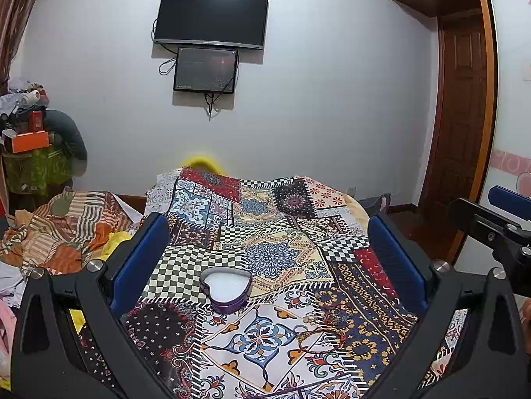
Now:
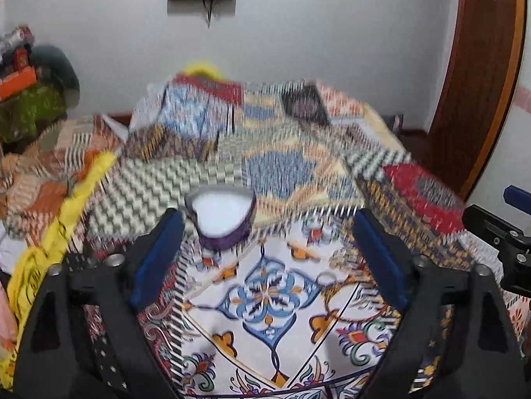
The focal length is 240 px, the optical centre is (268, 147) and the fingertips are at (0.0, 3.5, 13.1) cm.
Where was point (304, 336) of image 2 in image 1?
[284, 361]
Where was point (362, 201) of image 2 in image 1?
[332, 278]
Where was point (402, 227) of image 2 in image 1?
[362, 295]
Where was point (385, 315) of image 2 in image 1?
[339, 349]
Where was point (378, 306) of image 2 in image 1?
[335, 344]
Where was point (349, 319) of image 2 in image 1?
[314, 351]
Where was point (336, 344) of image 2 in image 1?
[305, 365]
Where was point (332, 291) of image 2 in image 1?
[304, 336]
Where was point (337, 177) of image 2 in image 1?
[314, 262]
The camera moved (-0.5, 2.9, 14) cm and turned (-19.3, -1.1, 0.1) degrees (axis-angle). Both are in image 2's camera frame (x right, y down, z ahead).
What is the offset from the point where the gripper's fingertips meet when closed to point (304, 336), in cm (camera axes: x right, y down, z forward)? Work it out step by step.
Match in image 1: (284, 361)
Lens distortion: too large to triangulate
Depth ~ 15.2 cm
Right of the camera ~ 3.0 cm
Down from the camera ~ 15.8 cm
Offset = (right, down, depth) - fingertips = (3.0, 15.8, 15.2) - (0.0, 3.5, 13.1) = (3.0, 12.3, 2.1) cm
Between the fingers? no
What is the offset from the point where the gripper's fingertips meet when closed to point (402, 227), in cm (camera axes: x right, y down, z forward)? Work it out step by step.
Match in image 1: (362, 295)
Lens distortion: large, but it mostly cancels out here
Without the rotation = (362, 295) rotated by (19.3, 1.1, -0.1) degrees = (355, 200)
Disparity in x = 355 - 402 = -47 px
Pixels from centre = 355 - 268 = 87 px
Depth = (focal length * move right - pixels from centre * move ahead) / disparity = (240 * (-0.5) - 87 * 14) / (-47) = (-120 - 1218) / (-47) = -1338 / (-47) = 28.5 cm
Right of the camera ~ 18.9 cm
Down from the camera ~ 11.3 cm
Offset = (right, down, depth) - fingertips = (18.9, 11.3, 28.5) - (0.0, 3.5, 13.1) = (18.9, 7.8, 15.4) cm
Between the fingers? no
